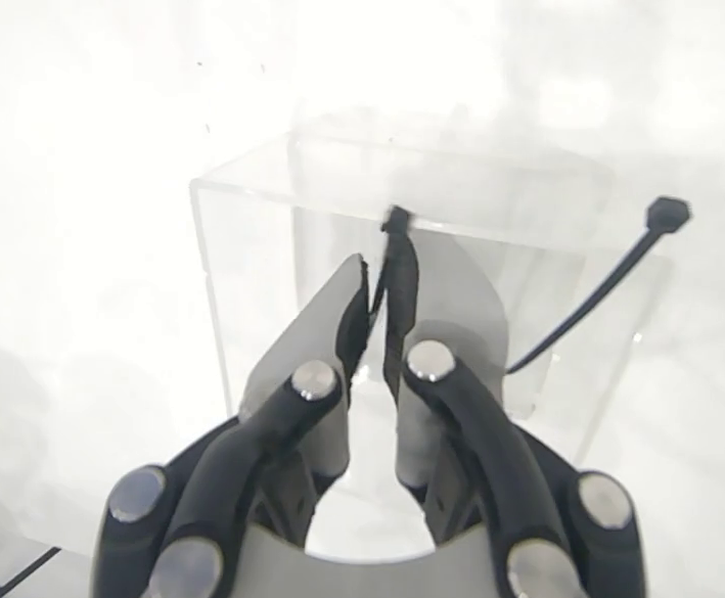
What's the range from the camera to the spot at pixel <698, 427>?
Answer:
13.7 centimetres
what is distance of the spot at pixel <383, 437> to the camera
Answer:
18.3 centimetres
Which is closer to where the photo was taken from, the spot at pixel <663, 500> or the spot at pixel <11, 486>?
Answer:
the spot at pixel <663, 500>
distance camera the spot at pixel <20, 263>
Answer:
19.2 centimetres
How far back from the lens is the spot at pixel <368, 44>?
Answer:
10.0 centimetres
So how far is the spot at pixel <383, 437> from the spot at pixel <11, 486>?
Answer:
29.0 centimetres
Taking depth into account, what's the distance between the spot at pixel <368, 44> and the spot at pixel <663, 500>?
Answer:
17.8 centimetres
